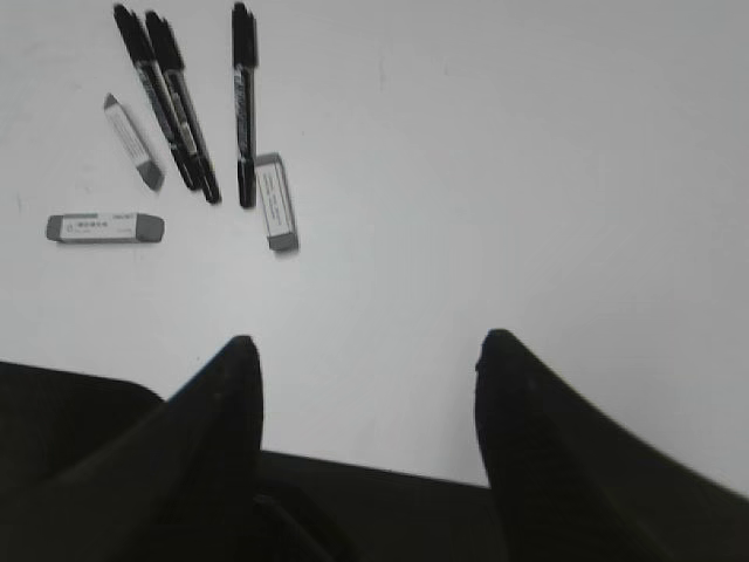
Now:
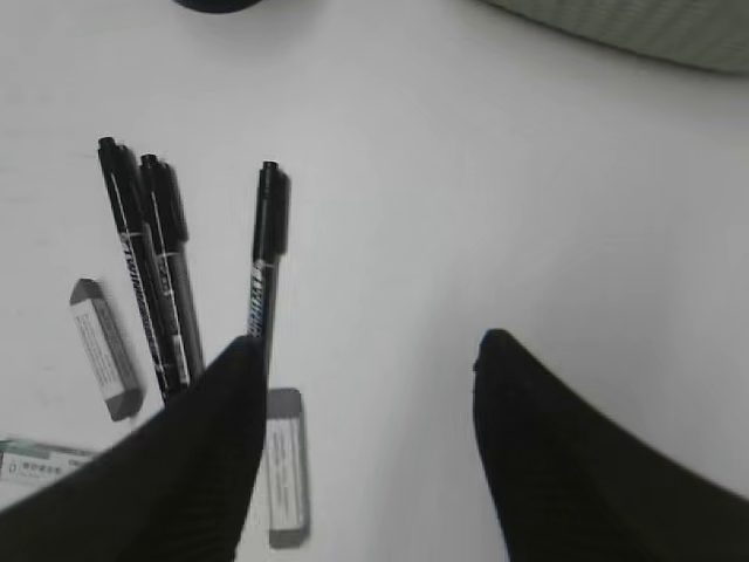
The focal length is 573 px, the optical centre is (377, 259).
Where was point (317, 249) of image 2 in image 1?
[280, 60]
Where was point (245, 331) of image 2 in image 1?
[234, 115]
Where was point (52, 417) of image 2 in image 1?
[95, 195]
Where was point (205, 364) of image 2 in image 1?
[207, 145]
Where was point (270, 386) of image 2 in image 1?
[258, 151]
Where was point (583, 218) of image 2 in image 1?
[466, 14]
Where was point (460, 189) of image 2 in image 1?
[376, 9]
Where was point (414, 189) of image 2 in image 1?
[344, 14]
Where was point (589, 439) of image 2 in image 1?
on the gripper
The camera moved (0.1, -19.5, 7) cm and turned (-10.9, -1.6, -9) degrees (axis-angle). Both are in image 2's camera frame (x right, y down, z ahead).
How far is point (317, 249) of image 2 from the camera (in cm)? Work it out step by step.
Same point in image 1: (280, 60)
Lens distortion: small
With the camera's turn undone = (280, 60) rotated by (10.9, 1.6, 9) degrees = (332, -84)
Shift in y = -84 - 249 = -333 px
Pixels from centre = -84 - 259 = -343 px
Depth = (focal length × move down - pixels from centre × move ahead) / shift = (573 × (-19.5) - (-343) × 7) / (-333) = (-11173.5 - (-2401)) / (-333) = -8772.5 / (-333) = 26.3 cm
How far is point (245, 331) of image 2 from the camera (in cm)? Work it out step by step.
Same point in image 1: (234, 115)
Lens distortion: small
With the camera's turn undone = (234, 115) rotated by (10.9, 1.6, 9) degrees = (276, -28)
Shift in y = -28 - 331 = -359 px
Pixels from centre = -28 - 259 = -287 px
Depth = (focal length × move down - pixels from centre × move ahead) / shift = (573 × (-19.5) - (-287) × 7) / (-359) = (-11173.5 - (-2009)) / (-359) = -9164.5 / (-359) = 25.5 cm
